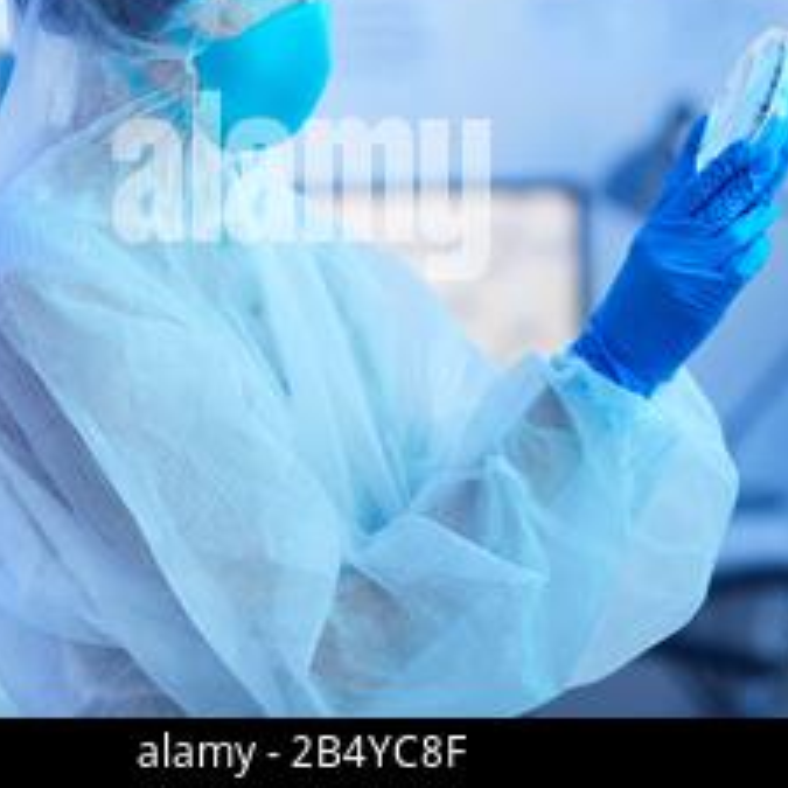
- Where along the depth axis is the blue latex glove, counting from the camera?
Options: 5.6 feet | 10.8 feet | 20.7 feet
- 5.6 feet
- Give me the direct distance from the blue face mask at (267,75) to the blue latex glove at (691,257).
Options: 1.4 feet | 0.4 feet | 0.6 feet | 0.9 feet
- 0.9 feet
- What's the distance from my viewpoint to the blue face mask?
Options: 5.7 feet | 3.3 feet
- 5.7 feet
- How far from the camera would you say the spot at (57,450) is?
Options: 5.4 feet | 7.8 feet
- 5.4 feet
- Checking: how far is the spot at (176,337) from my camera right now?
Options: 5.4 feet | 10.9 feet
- 5.4 feet
